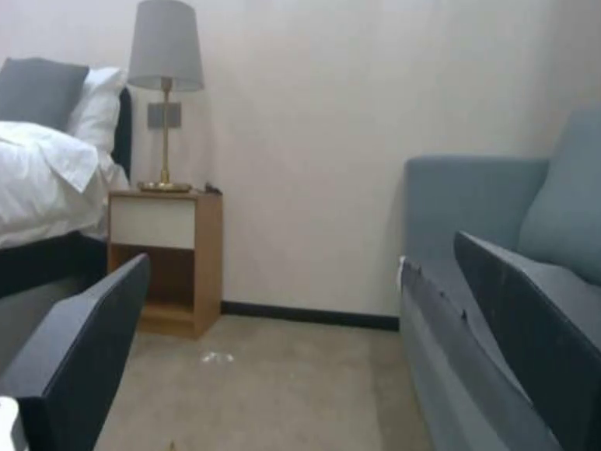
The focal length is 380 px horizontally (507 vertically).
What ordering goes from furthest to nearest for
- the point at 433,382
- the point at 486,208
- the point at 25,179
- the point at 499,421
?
the point at 486,208
the point at 25,179
the point at 433,382
the point at 499,421

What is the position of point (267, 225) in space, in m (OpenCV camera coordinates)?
(-0.157, 0.001, 1.785)

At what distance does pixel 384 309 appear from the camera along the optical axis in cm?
175.0

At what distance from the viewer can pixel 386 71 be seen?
5.539ft

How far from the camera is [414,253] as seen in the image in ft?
5.058

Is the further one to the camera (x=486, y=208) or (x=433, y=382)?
(x=486, y=208)

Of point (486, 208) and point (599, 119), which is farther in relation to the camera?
point (486, 208)

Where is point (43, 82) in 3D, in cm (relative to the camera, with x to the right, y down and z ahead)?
(-106.6, -44.3, 148.4)

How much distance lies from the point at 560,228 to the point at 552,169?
0.930 feet

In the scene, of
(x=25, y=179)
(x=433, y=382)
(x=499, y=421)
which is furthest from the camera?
(x=25, y=179)

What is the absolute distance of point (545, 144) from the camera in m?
1.644

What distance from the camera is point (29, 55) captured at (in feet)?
6.088

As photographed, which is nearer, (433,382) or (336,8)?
(433,382)

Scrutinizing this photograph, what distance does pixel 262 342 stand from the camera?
1541 mm

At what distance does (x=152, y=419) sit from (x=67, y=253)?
70.7 centimetres

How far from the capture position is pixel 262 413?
1065 mm

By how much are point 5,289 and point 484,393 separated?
1310 millimetres

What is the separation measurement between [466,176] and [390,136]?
344mm

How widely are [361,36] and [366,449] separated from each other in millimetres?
1273

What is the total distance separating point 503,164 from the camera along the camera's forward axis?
149.0cm

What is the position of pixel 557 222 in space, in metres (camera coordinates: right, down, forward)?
(0.765, -0.009, 1.191)

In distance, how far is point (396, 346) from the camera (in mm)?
1579

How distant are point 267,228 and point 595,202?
118.4 cm
